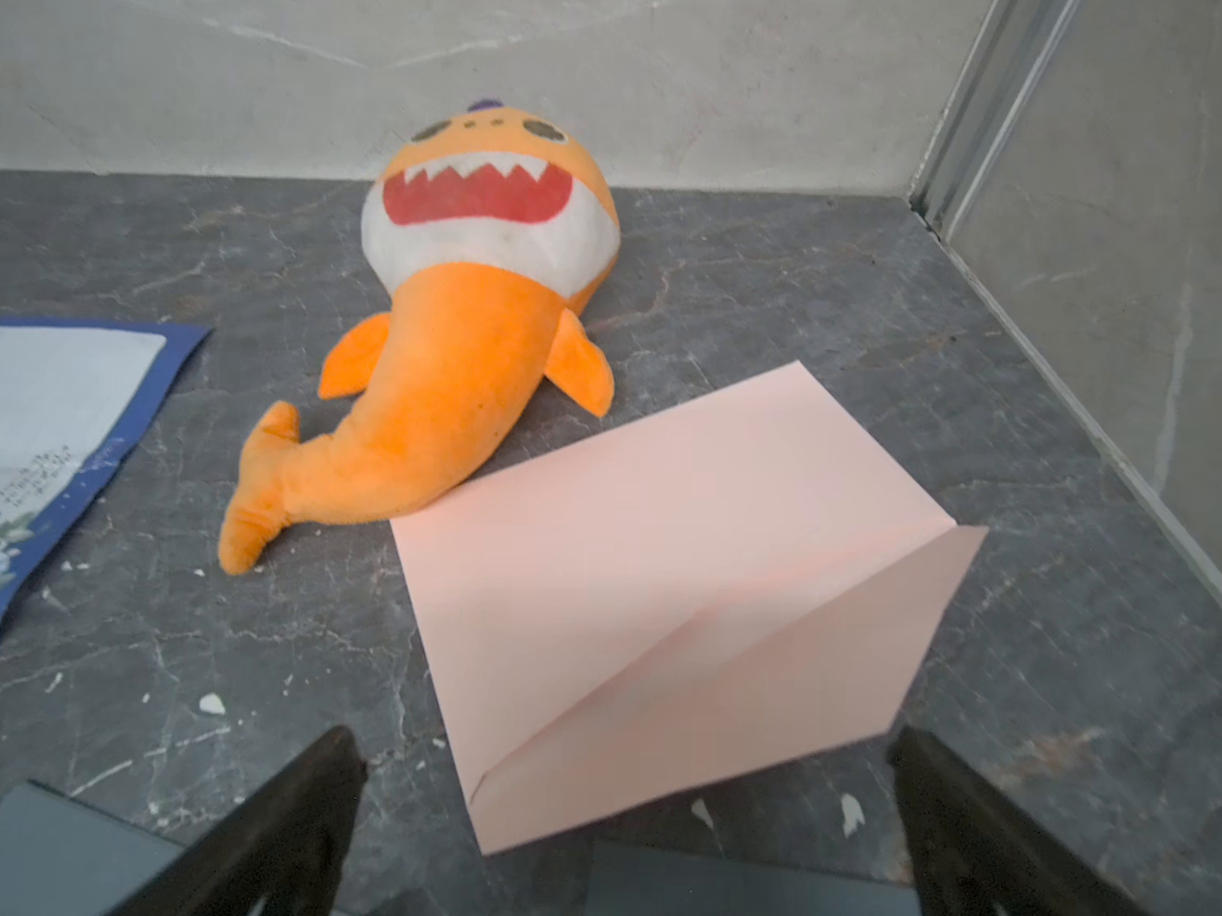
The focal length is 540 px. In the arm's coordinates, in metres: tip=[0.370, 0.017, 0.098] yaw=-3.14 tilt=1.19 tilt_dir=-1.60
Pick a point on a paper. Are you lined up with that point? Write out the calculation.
Paper: pixel (24, 403)
Going straight down, the gripper lands at: (615, 836)
Offset right in the picture ≈ -0.271 m
Offset up in the picture ≈ 0.143 m
Picture right, in the arm's axes = (cos(yaw), sin(yaw)) = (cos(-3.14), sin(-3.14)) = (-1.000, -0.002)
Picture up, in the arm's axes = (-sin(yaw), cos(yaw)) = (0.002, -1.000)
Move = offset right × picture right + offset up × picture up = -0.271 × (-1.000, -0.002) + 0.143 × (0.002, -1.000) = (0.271, -0.142) m
Target = tip + move = (0.370, 0.017) + (0.271, -0.142) = (0.641, -0.125) m
Distance to move = √(0.271² + (-0.142)²) = 0.306 m
Lined up (within 0.02 m)? 0.306 ≥ 0.02, so no
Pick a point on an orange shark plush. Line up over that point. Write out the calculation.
Orange shark plush: pixel (491, 235)
Going straight down, the gripper lands at: (615, 836)
Offset right in the picture ≈ -0.060 m
Offset up in the picture ≈ 0.170 m
Picture right, in the arm's axes = (cos(yaw), sin(yaw)) = (cos(-3.14), sin(-3.14)) = (-1.000, -0.002)
Picture up, in the arm's axes = (-sin(yaw), cos(yaw)) = (0.002, -1.000)
Move = offset right × picture right + offset up × picture up = -0.060 × (-1.000, -0.002) + 0.170 × (0.002, -1.000) = (0.060, -0.170) m
Target = tip + move = (0.370, 0.017) + (0.060, -0.170) = (0.430, -0.153) m
Distance to move = √(0.060² + (-0.170)²) = 0.180 m
Lined up to begin with (within 0.02 m)? 0.180 ≥ 0.02, so no
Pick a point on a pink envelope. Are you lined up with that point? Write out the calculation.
Pink envelope: pixel (684, 590)
Going straight down, the gripper lands at: (615, 836)
Offset right in the picture ≈ 0.023 m
Offset up in the picture ≈ 0.075 m
Picture right, in the arm's axes = (cos(yaw), sin(yaw)) = (cos(-3.14), sin(-3.14)) = (-1.000, -0.002)
Picture up, in the arm's axes = (-sin(yaw), cos(yaw)) = (0.002, -1.000)
Move = offset right × picture right + offset up × picture up = 0.023 × (-1.000, -0.002) + 0.075 × (0.002, -1.000) = (-0.023, -0.075) m
Target = tip + move = (0.370, 0.017) + (-0.023, -0.075) = (0.347, -0.058) m
Distance to move = √((-0.023)² + (-0.075)²) = 0.078 m
Lined up (within 0.02 m)? 0.078 ≥ 0.02, so no
